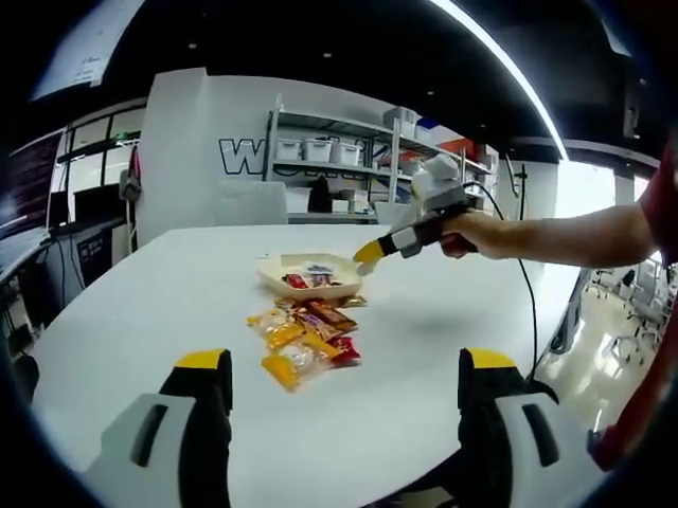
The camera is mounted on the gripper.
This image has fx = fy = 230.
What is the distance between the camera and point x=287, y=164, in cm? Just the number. 217
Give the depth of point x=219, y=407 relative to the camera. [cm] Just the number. 6
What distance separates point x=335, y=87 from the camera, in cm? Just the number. 267
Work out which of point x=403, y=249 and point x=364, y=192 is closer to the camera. point x=403, y=249
